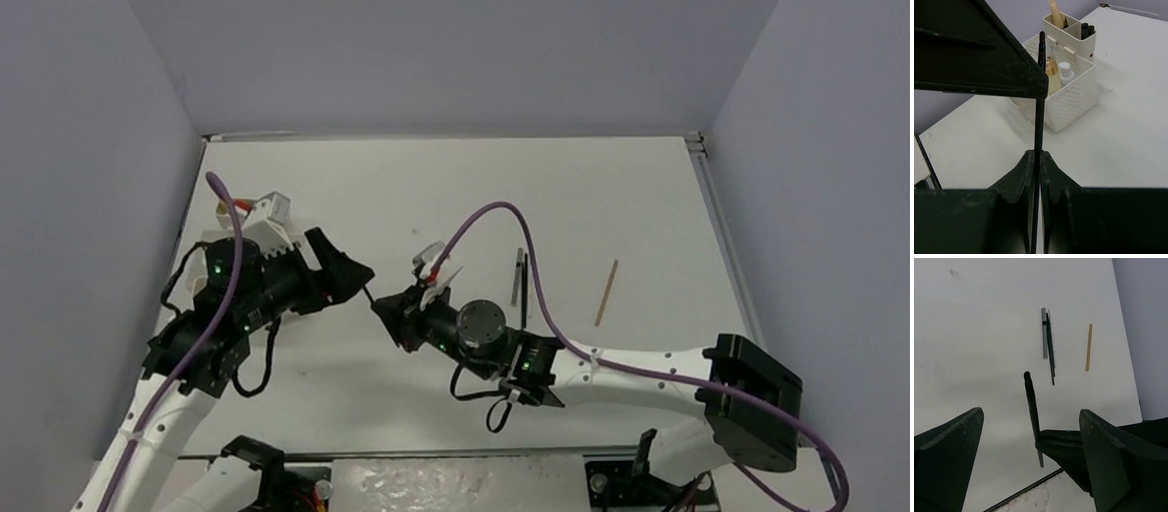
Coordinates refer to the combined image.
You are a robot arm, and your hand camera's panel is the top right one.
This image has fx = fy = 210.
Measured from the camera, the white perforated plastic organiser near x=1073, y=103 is 404 mm away.
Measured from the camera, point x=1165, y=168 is 336 mm away.
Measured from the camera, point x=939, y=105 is 571 mm away.
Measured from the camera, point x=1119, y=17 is 634 mm away.
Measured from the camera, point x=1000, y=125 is 489 mm away.
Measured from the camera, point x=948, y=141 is 503 mm away.
